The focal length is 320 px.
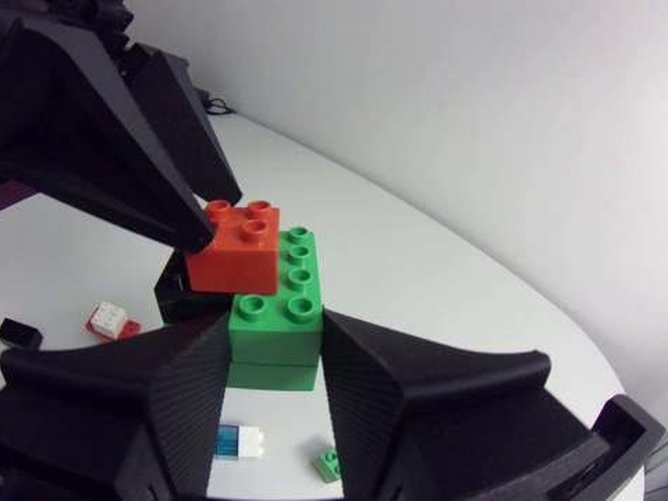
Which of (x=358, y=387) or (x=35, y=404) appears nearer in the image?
(x=35, y=404)

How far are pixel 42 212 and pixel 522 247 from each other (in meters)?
0.983

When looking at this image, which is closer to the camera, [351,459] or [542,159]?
[351,459]

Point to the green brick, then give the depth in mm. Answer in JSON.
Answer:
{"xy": [272, 327], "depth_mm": 98}

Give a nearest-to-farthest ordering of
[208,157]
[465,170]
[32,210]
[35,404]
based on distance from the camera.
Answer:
[35,404], [208,157], [32,210], [465,170]

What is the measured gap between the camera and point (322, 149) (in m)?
0.826

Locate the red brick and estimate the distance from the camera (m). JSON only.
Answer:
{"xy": [238, 248], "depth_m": 0.098}

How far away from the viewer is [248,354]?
0.101m

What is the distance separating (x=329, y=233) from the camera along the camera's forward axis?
1.861 ft

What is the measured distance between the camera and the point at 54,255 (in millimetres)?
350

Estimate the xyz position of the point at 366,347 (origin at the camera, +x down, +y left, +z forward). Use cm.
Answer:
(2.1, -0.7, 6.6)

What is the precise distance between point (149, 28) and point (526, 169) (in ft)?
5.209

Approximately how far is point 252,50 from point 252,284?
942 millimetres

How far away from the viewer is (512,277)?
613mm

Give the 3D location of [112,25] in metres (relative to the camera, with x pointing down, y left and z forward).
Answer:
(-0.085, 0.079, 0.074)

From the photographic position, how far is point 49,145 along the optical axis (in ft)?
0.196

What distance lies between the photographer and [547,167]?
511 mm

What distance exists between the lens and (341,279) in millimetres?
487

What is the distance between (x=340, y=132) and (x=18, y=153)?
773 millimetres
